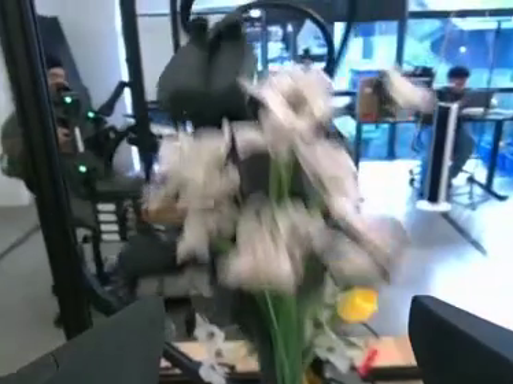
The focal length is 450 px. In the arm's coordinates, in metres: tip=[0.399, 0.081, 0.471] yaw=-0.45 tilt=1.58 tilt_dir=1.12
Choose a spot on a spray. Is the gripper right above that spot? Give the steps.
Spray: pixel (279, 206)
Spot straight below the gripper: below the image
Offset right in the image: about 0.002 m
Offset up in the image: about 0.139 m
Image right, in the arm's axes = (cos(yaw), sin(yaw)) = (cos(-0.45), sin(-0.45)) = (0.900, -0.435)
Image up, in the arm's axes = (-sin(yaw), cos(yaw)) = (0.435, 0.900)
Move = offset right * image right + offset up * image up = 0.002 * (0.900, -0.435) + 0.139 * (0.435, 0.900) = (0.062, 0.124) m
New position = tip + move = (0.399, 0.081) + (0.062, 0.124) = (0.461, 0.205) m
Distance to move = sqrt(0.062^2 + 0.124^2) = 0.139 m
Lined up (within 0.02 m)? 0.139 >= 0.02, so no
